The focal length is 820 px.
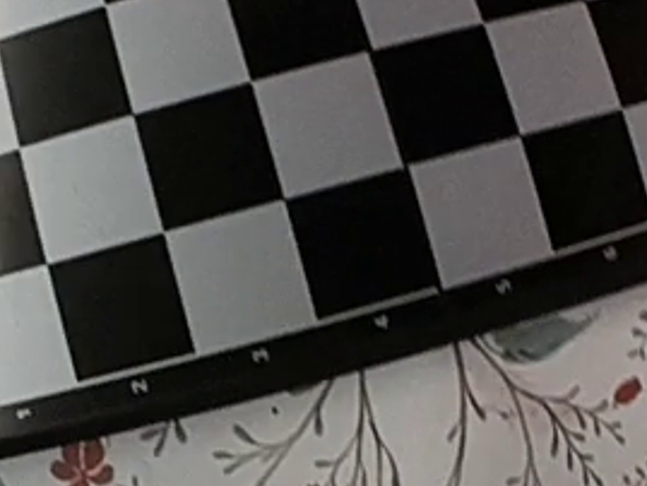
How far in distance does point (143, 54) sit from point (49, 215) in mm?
49

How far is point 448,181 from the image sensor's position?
0.209 m

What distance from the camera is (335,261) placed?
206 millimetres

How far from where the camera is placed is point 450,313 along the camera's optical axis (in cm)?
20.8

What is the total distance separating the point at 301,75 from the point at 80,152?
0.060 m

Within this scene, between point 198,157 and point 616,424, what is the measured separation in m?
0.140

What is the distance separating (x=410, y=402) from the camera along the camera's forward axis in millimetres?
221

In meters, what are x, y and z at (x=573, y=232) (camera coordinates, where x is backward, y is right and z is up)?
(-0.211, 0.066, 0.003)

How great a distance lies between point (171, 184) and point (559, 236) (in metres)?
0.101

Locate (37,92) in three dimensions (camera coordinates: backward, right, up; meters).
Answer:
(-0.203, -0.074, 0.040)

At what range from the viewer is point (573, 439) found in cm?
22.4

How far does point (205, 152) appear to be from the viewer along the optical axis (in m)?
0.205

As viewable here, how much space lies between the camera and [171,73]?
20.6 centimetres

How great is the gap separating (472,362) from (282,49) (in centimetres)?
9.8

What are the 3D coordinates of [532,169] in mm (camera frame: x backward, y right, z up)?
(-211, 55, 19)

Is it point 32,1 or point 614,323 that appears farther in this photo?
point 614,323

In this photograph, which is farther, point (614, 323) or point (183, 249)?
point (614, 323)

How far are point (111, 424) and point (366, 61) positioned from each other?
0.374 feet

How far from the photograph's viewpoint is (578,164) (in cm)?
21.2

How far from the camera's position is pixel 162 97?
20.6 centimetres
